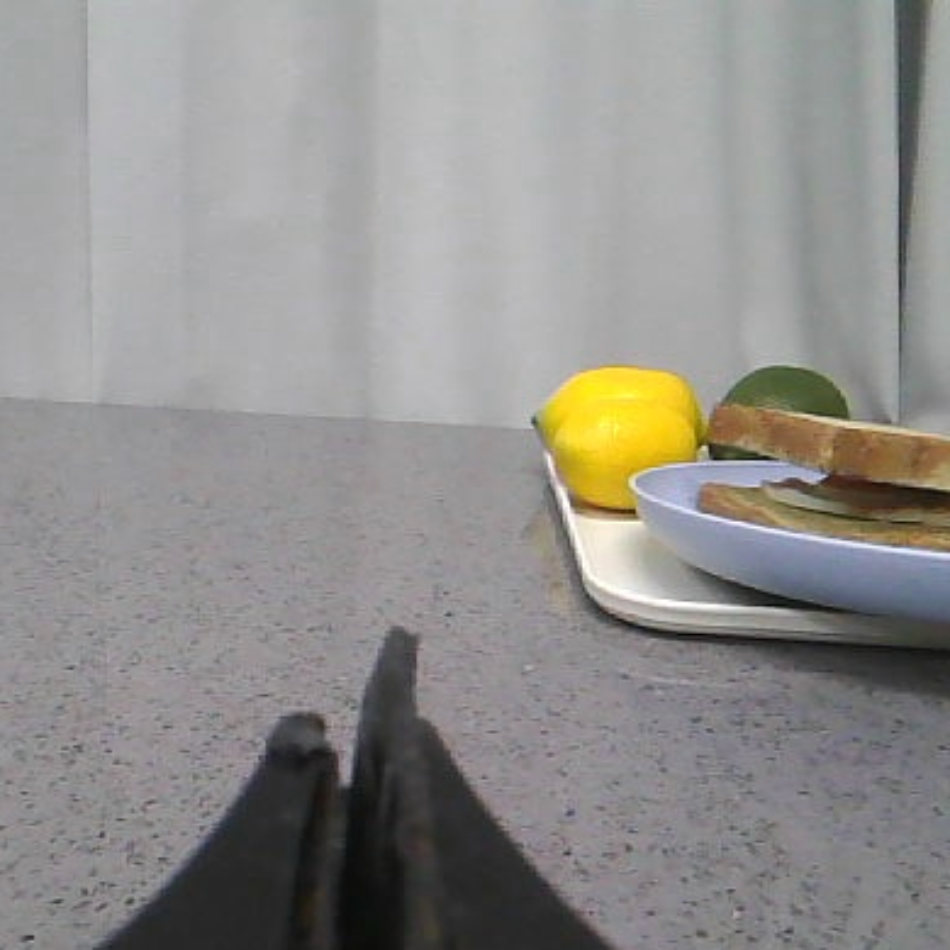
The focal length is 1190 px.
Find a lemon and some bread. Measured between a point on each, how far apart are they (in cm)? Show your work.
Lemon: pixel (612, 439), depth ≈ 57.1 cm
Bread: pixel (878, 451), depth ≈ 43.7 cm
Difference across the image ≈ 7.0 cm
Depth difference = 57.1 - 43.7 = 13.4 cm
Straight-line distance = √(difference across the image² + depth difference²) = √(7.0² + 13.4²) = 15.1 cm
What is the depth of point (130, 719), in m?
0.368
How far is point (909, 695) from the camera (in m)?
0.410
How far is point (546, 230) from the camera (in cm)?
75.3
